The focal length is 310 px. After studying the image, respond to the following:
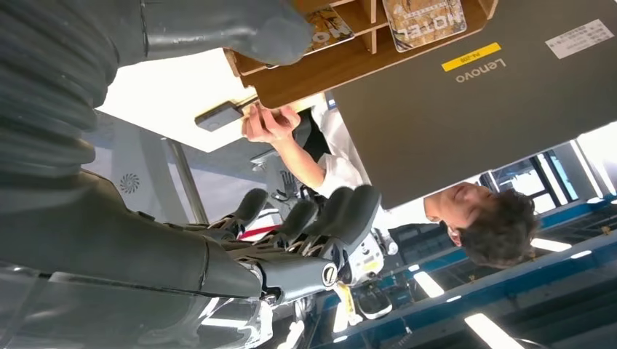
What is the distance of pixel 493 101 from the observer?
31.7cm

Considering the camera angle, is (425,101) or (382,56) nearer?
(382,56)

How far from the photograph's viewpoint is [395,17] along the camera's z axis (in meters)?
0.19

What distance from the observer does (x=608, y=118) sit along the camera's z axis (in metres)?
0.29

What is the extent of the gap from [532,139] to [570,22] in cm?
14.0

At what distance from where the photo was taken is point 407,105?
336mm

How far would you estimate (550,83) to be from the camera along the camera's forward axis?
309 mm

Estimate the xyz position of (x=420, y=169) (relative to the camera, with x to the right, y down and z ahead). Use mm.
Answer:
(114, -10, 314)

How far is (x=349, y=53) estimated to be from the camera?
0.689 feet

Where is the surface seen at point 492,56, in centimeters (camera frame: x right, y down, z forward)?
(19.8, -13.1, 33.1)

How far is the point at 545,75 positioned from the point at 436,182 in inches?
6.20

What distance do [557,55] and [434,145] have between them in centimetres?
15.5

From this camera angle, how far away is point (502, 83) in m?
0.32

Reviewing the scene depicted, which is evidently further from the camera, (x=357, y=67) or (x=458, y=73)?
(x=458, y=73)

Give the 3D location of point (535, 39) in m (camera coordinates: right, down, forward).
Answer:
(0.240, -0.147, 0.326)

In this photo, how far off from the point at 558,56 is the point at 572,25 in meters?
0.04

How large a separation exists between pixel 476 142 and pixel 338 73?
0.18 meters

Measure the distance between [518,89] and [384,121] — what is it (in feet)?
0.45

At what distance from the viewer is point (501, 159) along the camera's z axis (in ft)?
0.98

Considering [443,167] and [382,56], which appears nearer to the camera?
[382,56]

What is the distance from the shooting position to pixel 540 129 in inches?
11.75
